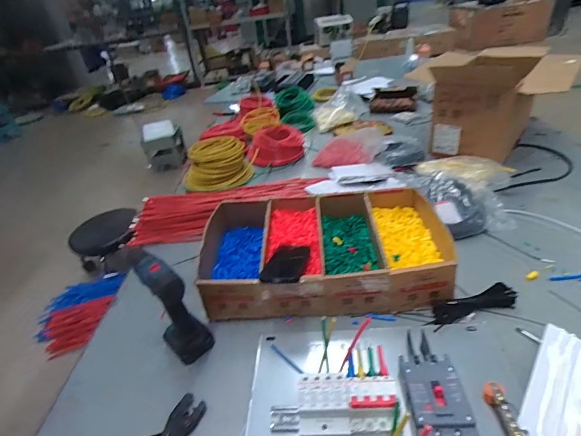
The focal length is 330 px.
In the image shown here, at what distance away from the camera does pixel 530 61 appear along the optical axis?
1223mm

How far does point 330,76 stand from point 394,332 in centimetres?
231.9

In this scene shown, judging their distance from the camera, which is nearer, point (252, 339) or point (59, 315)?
point (252, 339)

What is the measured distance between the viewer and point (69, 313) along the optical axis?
1.169 m

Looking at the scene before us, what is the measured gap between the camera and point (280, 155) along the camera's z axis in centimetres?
134.4

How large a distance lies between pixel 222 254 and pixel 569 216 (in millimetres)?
906

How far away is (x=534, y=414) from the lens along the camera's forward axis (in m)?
0.460

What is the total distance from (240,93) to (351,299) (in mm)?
2130

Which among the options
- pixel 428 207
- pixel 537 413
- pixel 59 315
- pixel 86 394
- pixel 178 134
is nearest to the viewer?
pixel 537 413

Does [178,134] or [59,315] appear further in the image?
[178,134]

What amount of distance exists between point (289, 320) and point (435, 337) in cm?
27.8

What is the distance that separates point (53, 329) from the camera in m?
1.152

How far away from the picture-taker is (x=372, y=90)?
180.4 cm

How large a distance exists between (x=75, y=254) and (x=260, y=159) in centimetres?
95.4

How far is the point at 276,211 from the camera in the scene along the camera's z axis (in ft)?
2.831

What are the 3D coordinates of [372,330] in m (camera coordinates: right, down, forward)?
(0.156, 0.213, 0.625)

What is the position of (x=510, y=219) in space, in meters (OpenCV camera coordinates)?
(0.580, 0.003, 0.870)

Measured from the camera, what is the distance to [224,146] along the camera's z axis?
1207 mm

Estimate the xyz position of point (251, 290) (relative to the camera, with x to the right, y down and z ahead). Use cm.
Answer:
(-7.8, 14.3, 65.6)

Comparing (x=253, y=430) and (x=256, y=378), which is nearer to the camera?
(x=253, y=430)

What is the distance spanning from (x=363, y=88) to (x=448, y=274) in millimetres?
1505

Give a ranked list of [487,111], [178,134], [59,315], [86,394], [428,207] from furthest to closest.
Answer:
[178,134]
[59,315]
[487,111]
[428,207]
[86,394]

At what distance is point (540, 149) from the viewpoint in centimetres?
117.0
